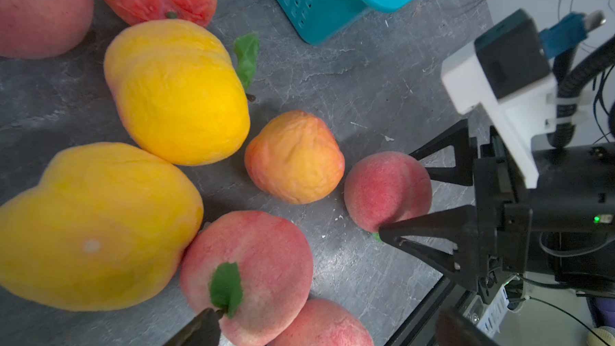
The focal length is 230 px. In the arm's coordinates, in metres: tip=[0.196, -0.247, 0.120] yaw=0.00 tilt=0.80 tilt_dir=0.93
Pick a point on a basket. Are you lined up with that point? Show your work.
Basket: pixel (323, 5)
Where the gripper would land if lowered straight down: (290, 293)
Gap right in the picture ~ 0.029 m
Gap up in the picture ~ 0.197 m
Picture right, in the arm's axes = (cos(yaw), sin(yaw)) = (cos(0.00), sin(0.00)) = (1.000, 0.000)
Picture up, in the arm's axes = (-sin(yaw), cos(yaw)) = (0.000, 1.000)
Move = gap right * picture right + gap up * picture up = 0.029 * (1.000, 0.000) + 0.197 * (0.000, 1.000) = (0.029, 0.197) m
New position = tip + move = (0.196, -0.247) + (0.029, 0.197) = (0.225, -0.050) m
Distance to move = sqrt(0.029**2 + 0.197**2) = 0.199 m
Lined up (within 0.02 m)? 0.199 >= 0.02, so no
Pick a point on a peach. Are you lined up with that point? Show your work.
Peach: pixel (252, 239)
Where the gripper would land if lowered straight down: (290, 293)
Gap right in the picture ~ -0.020 m
Gap up in the picture ~ 0.027 m
Picture right, in the arm's axes = (cos(yaw), sin(yaw)) = (cos(0.00), sin(0.00)) = (1.000, 0.000)
Picture up, in the arm's axes = (-sin(yaw), cos(yaw)) = (0.000, 1.000)
Move = gap right * picture right + gap up * picture up = -0.020 * (1.000, 0.000) + 0.027 * (0.000, 1.000) = (-0.020, 0.027) m
New position = tip + move = (0.196, -0.247) + (-0.020, 0.027) = (0.176, -0.220) m
Distance to move = sqrt((-0.020)**2 + 0.027**2) = 0.034 m
Lined up (within 0.02 m)? 0.034 >= 0.02, so no
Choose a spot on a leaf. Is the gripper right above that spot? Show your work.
Leaf: pixel (247, 45)
Where the gripper would land if lowered straight down: (290, 293)
Gap right in the picture ~ -0.026 m
Gap up in the picture ~ 0.144 m
Picture right, in the arm's axes = (cos(yaw), sin(yaw)) = (cos(0.00), sin(0.00)) = (1.000, 0.000)
Picture up, in the arm's axes = (-sin(yaw), cos(yaw)) = (0.000, 1.000)
Move = gap right * picture right + gap up * picture up = -0.026 * (1.000, 0.000) + 0.144 * (0.000, 1.000) = (-0.026, 0.144) m
New position = tip + move = (0.196, -0.247) + (-0.026, 0.144) = (0.170, -0.103) m
Distance to move = sqrt((-0.026)**2 + 0.144**2) = 0.146 m
Lined up (within 0.02 m)? 0.146 >= 0.02, so no
